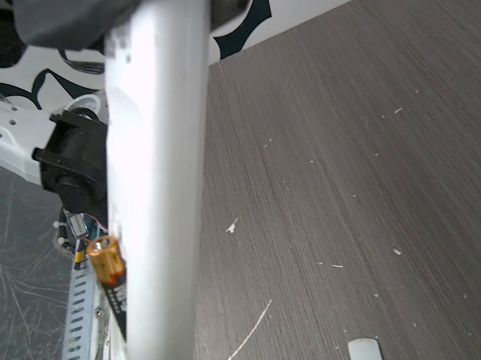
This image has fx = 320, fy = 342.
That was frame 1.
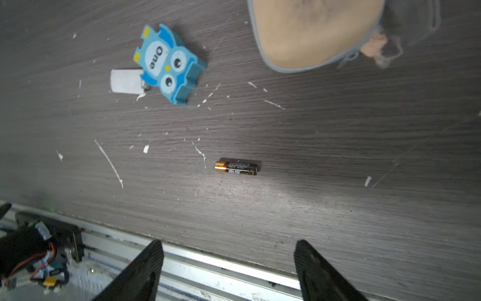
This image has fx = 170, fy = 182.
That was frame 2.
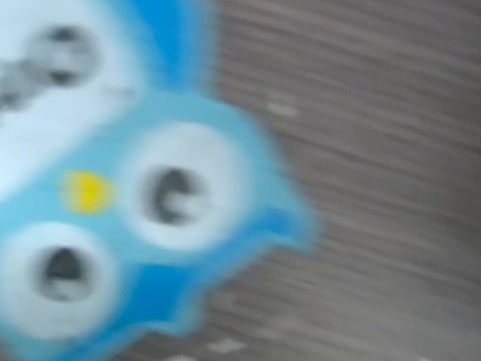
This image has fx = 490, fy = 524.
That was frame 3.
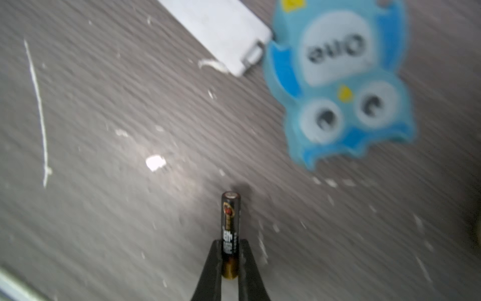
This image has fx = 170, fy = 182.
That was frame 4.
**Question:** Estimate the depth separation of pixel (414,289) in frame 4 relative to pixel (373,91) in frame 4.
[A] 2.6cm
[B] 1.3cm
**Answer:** A

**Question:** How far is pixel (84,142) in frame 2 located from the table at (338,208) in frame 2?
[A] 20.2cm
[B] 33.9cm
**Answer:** B

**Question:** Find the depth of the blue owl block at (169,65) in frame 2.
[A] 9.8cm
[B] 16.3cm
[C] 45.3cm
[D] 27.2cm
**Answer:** B

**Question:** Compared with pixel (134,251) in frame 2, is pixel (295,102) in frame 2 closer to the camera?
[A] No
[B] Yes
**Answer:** B

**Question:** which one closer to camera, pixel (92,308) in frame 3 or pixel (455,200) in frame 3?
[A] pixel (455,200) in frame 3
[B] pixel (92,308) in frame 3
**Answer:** B

